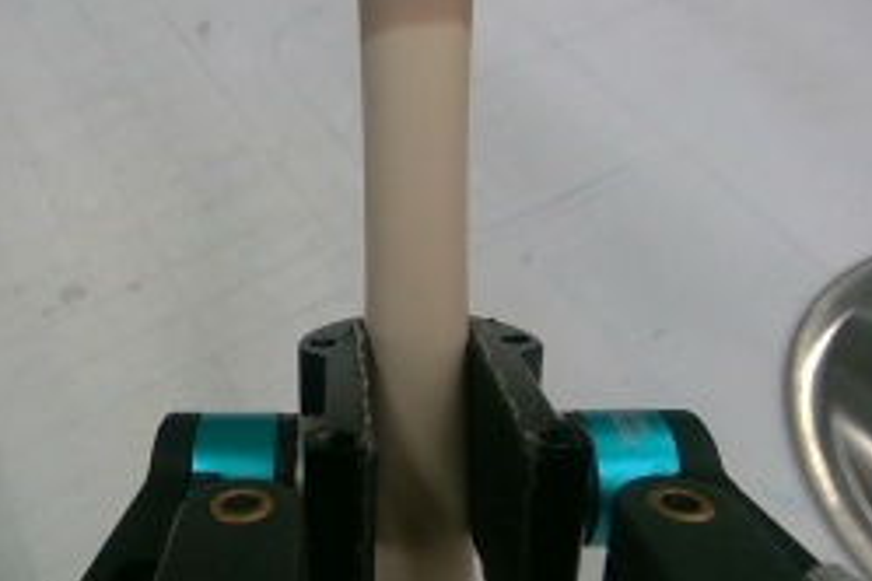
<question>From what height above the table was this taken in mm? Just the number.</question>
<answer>194</answer>
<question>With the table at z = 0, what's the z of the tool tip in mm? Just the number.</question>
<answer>95</answer>
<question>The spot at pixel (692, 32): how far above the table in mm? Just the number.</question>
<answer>0</answer>
